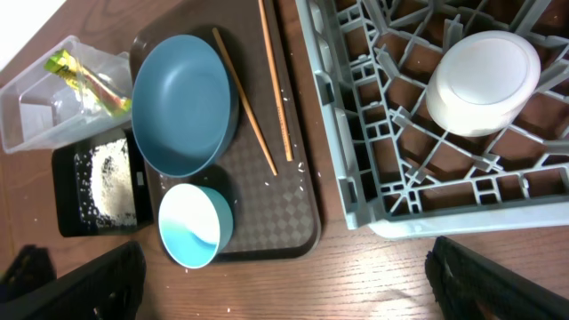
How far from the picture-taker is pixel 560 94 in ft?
0.793

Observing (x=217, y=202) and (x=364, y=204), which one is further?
(x=217, y=202)

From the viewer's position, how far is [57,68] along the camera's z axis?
451mm

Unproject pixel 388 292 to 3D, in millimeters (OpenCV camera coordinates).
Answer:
(119, 150, 322)

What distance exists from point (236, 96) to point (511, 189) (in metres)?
0.320

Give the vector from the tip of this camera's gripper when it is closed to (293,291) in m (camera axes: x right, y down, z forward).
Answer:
(0.016, 0.141, 0.286)

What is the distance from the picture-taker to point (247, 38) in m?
0.404

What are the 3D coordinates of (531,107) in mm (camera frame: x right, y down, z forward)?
(225, -46, 257)

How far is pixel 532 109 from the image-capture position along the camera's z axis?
0.257 metres

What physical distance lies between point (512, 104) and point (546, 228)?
0.471 ft

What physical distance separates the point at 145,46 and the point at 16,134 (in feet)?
1.169

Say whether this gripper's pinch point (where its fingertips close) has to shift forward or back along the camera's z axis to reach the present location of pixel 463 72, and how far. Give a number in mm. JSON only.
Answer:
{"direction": "forward", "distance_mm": 103}

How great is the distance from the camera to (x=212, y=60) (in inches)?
15.97

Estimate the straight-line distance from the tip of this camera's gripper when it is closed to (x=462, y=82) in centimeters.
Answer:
18.6

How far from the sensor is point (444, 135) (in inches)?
11.04

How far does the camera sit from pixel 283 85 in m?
0.376

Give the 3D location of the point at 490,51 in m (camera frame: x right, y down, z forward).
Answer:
(0.138, -0.071, 0.189)

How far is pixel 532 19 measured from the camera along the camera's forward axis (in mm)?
219

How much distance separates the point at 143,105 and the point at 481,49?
1.472 ft

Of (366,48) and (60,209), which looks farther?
(60,209)

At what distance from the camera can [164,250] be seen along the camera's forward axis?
0.499 meters

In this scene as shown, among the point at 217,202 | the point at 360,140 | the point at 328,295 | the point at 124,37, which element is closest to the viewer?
the point at 360,140

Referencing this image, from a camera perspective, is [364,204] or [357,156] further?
[357,156]

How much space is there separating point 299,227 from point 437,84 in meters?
0.235

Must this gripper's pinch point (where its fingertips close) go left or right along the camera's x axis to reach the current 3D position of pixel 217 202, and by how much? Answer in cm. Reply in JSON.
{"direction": "left", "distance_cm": 9.0}

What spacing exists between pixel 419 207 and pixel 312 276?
16.0cm

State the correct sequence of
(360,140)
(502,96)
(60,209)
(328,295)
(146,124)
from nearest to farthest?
(502,96) → (360,140) → (328,295) → (146,124) → (60,209)
